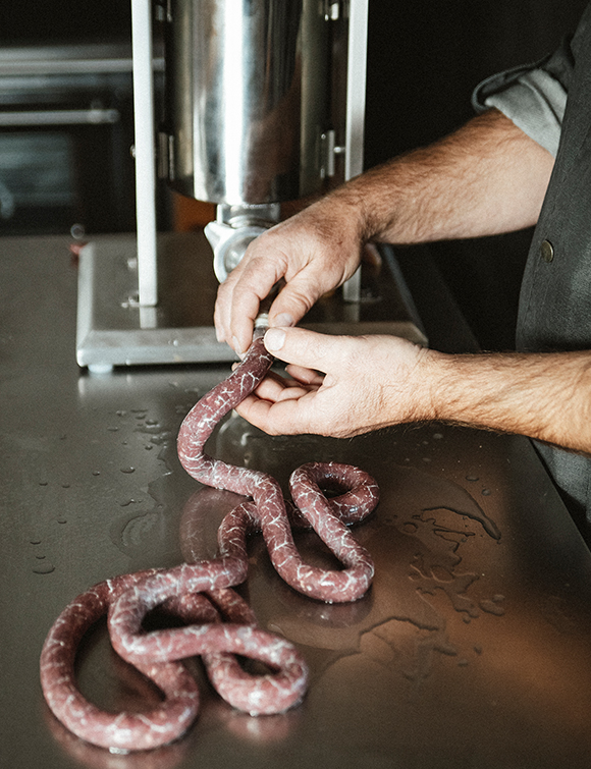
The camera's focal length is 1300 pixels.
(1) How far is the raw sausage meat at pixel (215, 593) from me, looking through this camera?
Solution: 1.093 m
